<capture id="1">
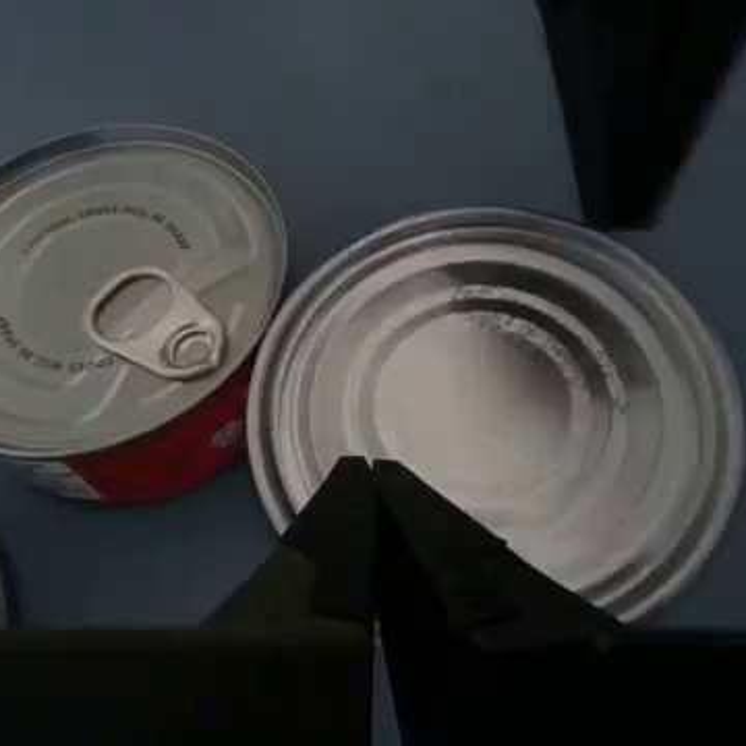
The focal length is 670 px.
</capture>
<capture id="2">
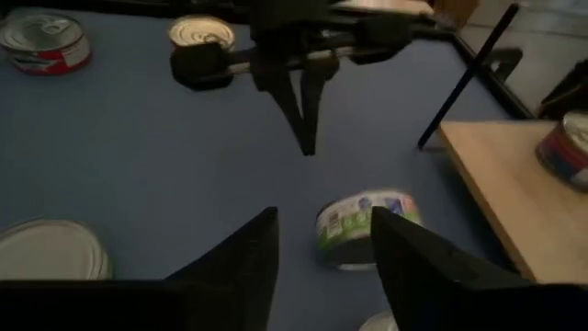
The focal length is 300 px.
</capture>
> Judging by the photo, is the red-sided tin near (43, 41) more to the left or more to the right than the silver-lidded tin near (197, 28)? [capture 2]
Left
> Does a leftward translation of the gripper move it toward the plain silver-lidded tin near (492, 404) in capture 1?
No
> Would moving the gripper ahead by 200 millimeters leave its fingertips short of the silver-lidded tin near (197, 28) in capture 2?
Yes
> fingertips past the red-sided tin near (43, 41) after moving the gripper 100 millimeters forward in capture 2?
No
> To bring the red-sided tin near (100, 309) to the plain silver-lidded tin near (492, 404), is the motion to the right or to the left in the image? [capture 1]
Right
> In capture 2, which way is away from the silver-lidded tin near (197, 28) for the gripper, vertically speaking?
Down
